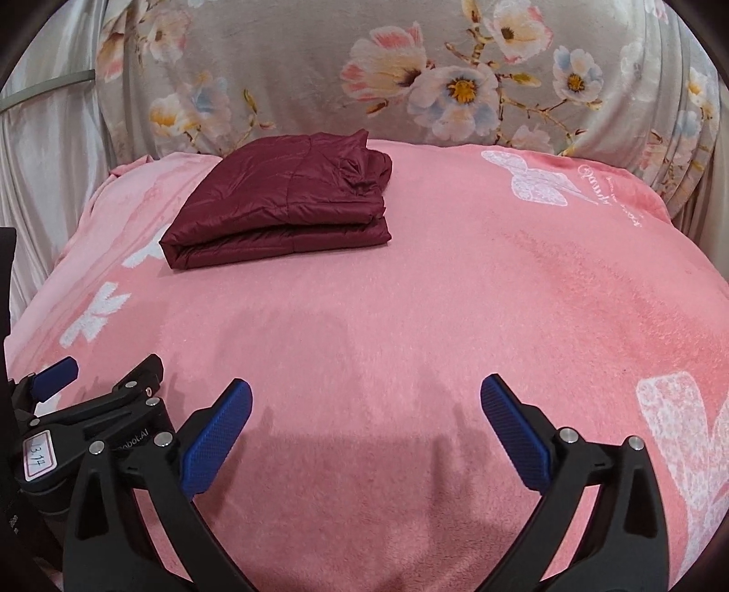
the pink blanket at [455, 296] depth (from camera): 0.22 metres
point-to-point distance the grey floral-print cloth at [410, 77]–the dark red puffy jacket at [286, 205]: 0.46 metres
est. distance the pink blanket at [455, 296] to the spot at pixel [452, 444]: 0.12 metres
the dark red puffy jacket at [286, 205] depth value: 0.25 metres
